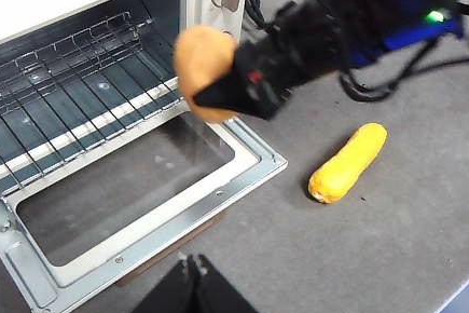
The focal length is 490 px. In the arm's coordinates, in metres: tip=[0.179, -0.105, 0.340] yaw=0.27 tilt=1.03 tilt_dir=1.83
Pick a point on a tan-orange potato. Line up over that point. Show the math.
Tan-orange potato: at (204, 71)
Going straight down, the gripper lands: below the image
Gap right in the image ~ 0.010 m
Gap up in the image ~ 0.265 m
Image right, in the arm's axes = (cos(yaw), sin(yaw)) = (cos(0.27), sin(0.27)) = (0.964, 0.267)
Image up, in the arm's axes = (-sin(yaw), cos(yaw)) = (-0.267, 0.964)
Move = gap right * image right + gap up * image up = 0.010 * (0.964, 0.267) + 0.265 * (-0.267, 0.964) = (-0.061, 0.258) m
New position = tip + move = (0.179, -0.105) + (-0.061, 0.258) = (0.118, 0.153) m
Distance to move = sqrt((-0.061)**2 + 0.258**2) = 0.265 m
Lined up to begin with (within 0.02 m)? 0.265 >= 0.02, so no
